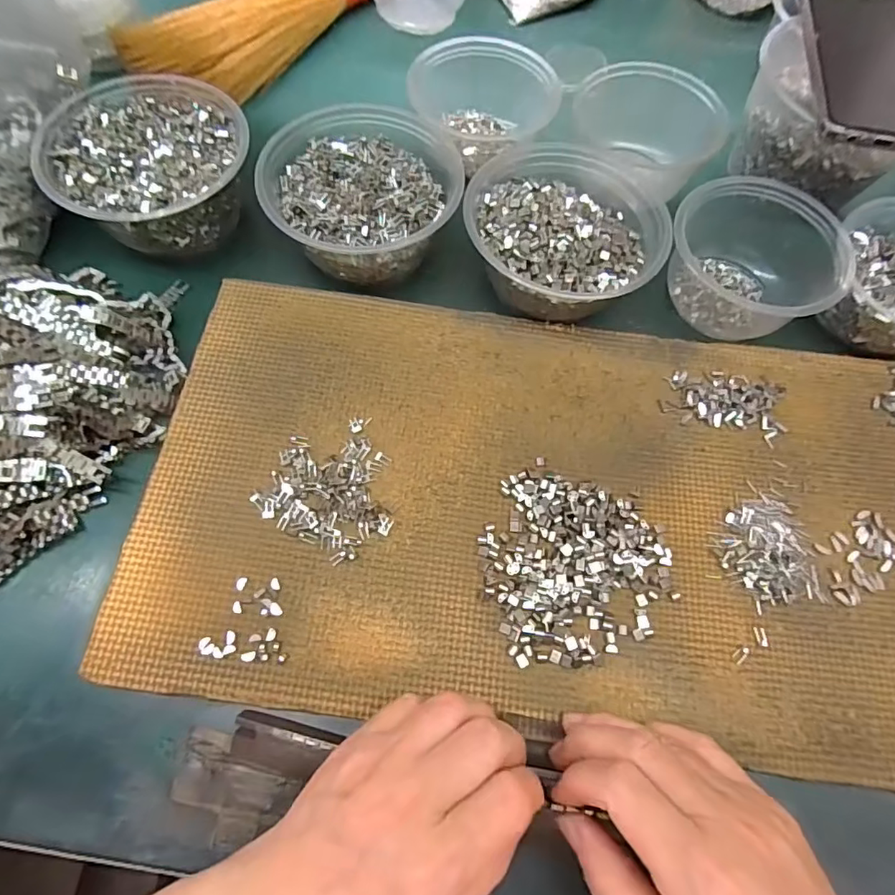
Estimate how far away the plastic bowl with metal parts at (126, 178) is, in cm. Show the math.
Edges: (30, 158), (246, 158)
Actual size ≈ 15.8 cm
Size in the image = 246 - 30 = 216 px
Focal length ≈ 520 px
Distance = focal length · actual size / size in the image = 520 · 15.8 / 216 = 38.0 cm
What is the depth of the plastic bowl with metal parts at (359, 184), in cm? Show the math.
Edges: (254, 189), (464, 189)
Actual size ≈ 15.3 cm
Size in the image = 464 - 254 = 210 px
Distance = focal length · actual size / size in the image = 520 · 15.3 / 210 = 37.9 cm
